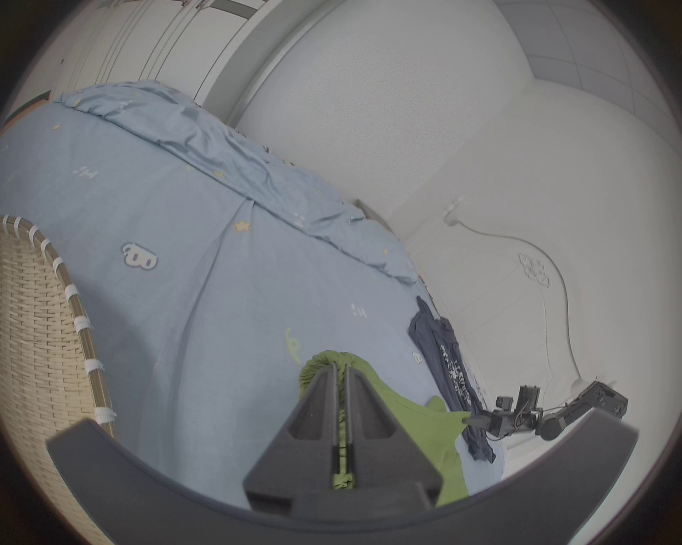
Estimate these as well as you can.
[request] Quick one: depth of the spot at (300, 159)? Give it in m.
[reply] About 1.247 m.
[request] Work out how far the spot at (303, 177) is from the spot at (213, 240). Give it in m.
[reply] Roughly 0.456 m.
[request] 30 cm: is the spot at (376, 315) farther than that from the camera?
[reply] yes
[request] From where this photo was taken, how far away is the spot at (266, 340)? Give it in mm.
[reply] It's 220 mm away.
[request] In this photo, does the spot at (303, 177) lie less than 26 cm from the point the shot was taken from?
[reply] no
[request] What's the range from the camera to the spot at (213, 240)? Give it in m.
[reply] It's about 0.254 m away.
